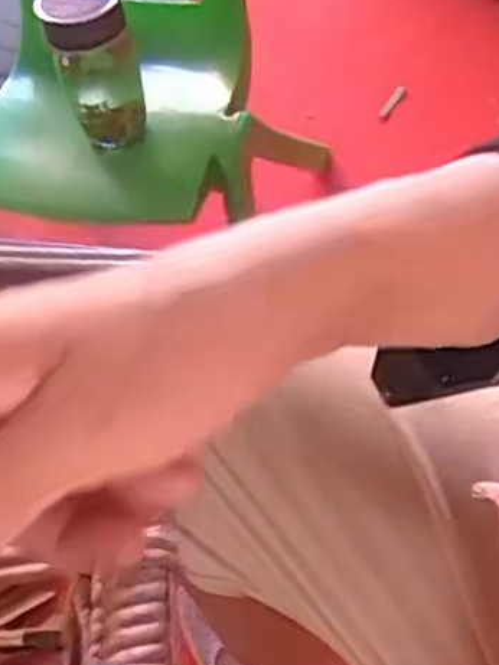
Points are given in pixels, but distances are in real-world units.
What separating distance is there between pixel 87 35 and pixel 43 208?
177 mm

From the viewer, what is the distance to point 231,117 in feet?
3.082

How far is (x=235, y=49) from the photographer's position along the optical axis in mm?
1107

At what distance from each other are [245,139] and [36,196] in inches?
9.13

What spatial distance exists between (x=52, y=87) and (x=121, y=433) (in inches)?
35.08

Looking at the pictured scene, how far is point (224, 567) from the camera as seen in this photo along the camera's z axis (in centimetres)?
53.2

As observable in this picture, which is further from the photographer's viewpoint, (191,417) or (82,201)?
(82,201)

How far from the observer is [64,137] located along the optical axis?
0.976 metres

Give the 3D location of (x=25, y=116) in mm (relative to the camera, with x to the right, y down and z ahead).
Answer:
(-248, -240, 972)

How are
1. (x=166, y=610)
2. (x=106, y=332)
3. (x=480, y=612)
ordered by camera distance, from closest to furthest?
1. (x=106, y=332)
2. (x=166, y=610)
3. (x=480, y=612)

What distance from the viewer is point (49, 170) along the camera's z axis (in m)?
0.924

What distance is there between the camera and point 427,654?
0.455 meters

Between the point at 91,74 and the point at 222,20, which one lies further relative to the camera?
the point at 222,20

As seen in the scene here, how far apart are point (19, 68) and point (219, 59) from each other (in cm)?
25.5

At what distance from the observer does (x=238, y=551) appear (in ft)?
1.692

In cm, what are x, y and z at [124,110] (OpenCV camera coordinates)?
(-13.2, -23.4, 92.1)

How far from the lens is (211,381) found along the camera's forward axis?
22.4 cm

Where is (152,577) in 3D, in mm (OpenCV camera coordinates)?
(-32, 81, 304)

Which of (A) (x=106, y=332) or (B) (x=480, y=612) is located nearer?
(A) (x=106, y=332)

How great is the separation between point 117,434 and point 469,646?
297mm

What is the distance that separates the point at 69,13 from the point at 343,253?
2.175 ft

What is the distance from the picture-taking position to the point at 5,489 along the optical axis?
0.215 meters

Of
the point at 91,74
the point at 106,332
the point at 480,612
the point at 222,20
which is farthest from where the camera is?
the point at 222,20
